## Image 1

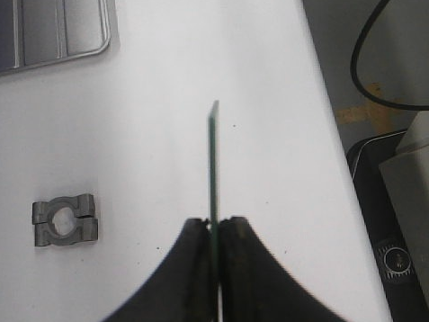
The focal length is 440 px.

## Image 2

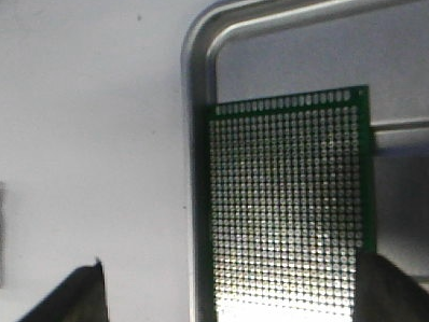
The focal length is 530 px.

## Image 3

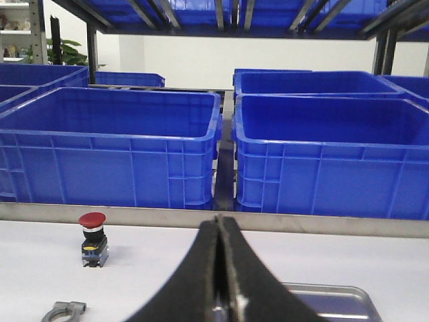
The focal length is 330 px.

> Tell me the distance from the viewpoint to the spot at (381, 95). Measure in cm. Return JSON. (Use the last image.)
{"value_cm": 82.1}
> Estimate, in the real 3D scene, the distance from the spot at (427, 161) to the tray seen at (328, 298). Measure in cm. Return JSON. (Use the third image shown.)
{"value_cm": 28.9}
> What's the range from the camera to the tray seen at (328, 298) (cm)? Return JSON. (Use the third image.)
{"value_cm": 44.2}
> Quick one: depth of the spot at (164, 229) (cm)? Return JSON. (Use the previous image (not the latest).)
{"value_cm": 20.9}
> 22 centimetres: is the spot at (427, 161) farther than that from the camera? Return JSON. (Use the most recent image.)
{"value": true}
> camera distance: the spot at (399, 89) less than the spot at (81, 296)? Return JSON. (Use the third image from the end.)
{"value": false}
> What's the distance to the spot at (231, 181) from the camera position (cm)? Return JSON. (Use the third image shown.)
{"value_cm": 71.7}
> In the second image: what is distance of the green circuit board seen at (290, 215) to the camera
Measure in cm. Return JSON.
{"value_cm": 17.3}
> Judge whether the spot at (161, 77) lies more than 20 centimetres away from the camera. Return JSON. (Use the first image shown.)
{"value": true}
